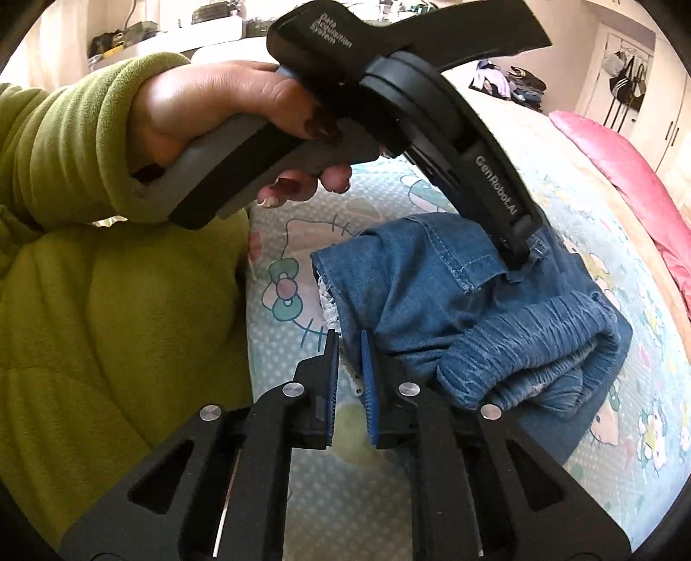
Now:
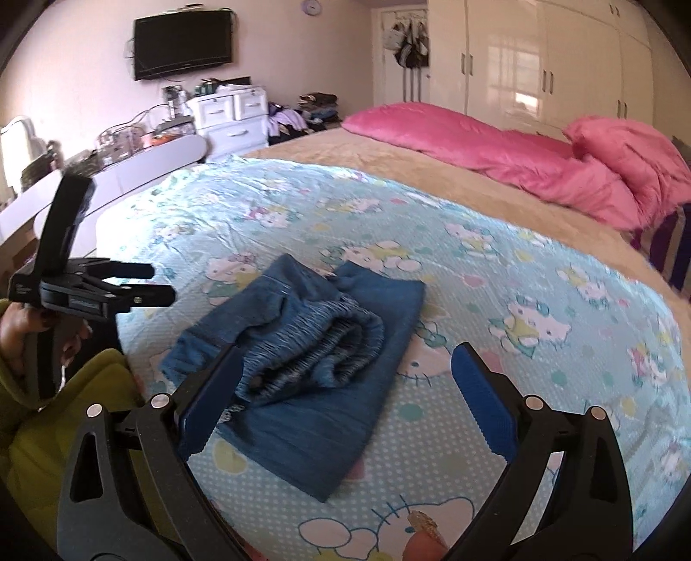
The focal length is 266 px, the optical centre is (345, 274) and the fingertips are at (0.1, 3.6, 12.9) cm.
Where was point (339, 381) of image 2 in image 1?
[571, 413]
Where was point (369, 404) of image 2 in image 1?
[567, 449]
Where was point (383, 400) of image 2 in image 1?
[572, 449]
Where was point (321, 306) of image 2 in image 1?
[592, 303]
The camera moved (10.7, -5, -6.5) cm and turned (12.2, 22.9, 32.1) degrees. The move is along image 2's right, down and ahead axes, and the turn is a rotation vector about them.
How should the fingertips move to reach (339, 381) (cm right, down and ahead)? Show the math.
In image 1: (571, 413)
Lens distortion: too large to triangulate
Estimated depth: about 18.6 cm
Right of the camera: about -0.5 cm
Down from the camera: about 8.0 cm
From the fingertips = (right, down, depth) - fingertips = (-0.5, 8.0, 18.6) - (0.1, 3.6, 12.9) = (-0.6, 4.4, 5.7) cm
Would closing now pinch that exact spot? no
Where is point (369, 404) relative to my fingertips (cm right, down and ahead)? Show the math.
In image 1: (567, 449)
Lens distortion: too large to triangulate
Estimated depth: about 19.0 cm
Right of the camera: about 1.8 cm
Down from the camera: about 10.2 cm
From the fingertips = (right, down, depth) - fingertips = (1.8, 10.2, 19.0) - (0.1, 3.6, 12.9) = (1.7, 6.6, 6.1) cm
Would closing now pinch that exact spot? no
